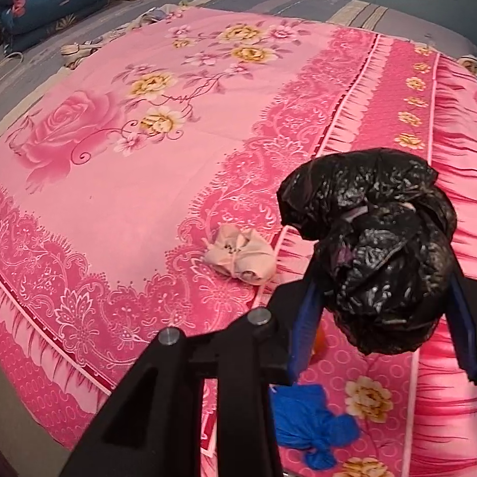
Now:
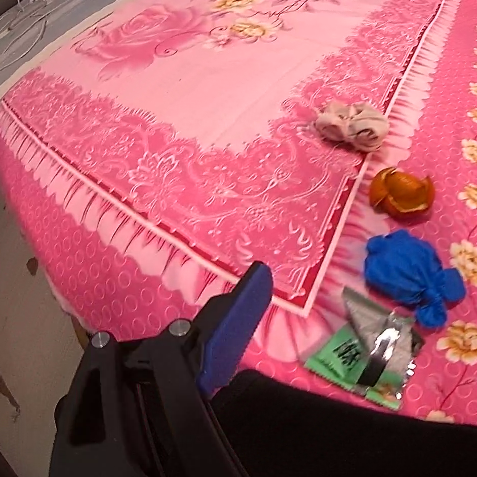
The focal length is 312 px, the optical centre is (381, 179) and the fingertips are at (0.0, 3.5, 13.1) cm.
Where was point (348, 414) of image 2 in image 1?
out of view
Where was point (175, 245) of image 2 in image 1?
[100, 389]
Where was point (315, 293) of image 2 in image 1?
[215, 437]
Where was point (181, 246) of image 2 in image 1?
[104, 390]
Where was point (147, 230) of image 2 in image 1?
[77, 371]
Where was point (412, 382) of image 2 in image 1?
out of view
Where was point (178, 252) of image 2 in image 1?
[103, 395]
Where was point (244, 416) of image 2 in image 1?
out of view
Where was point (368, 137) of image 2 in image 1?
[252, 277]
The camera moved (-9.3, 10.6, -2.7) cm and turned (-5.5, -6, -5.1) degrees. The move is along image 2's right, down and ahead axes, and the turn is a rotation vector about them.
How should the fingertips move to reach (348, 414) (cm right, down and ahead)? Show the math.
In image 1: out of view, so can't triangulate
Depth ≈ 17.7 cm
Right of the camera ≈ -2.4 cm
Down from the camera ≈ 16.9 cm
From the fingertips = (right, down, depth) − fingertips = (-2.4, 16.9, 17.7) − (0.0, 3.5, 13.1) = (-2.4, 13.4, 4.6) cm
Would the fingertips close on that exact spot? no
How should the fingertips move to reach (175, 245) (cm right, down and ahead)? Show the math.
In image 1: (100, 389)
Lens distortion: too large to triangulate
Depth ≈ 22.8 cm
Right of the camera ≈ -18.2 cm
Down from the camera ≈ 5.8 cm
From the fingertips = (right, down, depth) − fingertips = (-18.2, 5.8, 22.8) − (0.0, 3.5, 13.1) = (-18.2, 2.3, 9.7) cm
Would the fingertips close on that exact spot? no
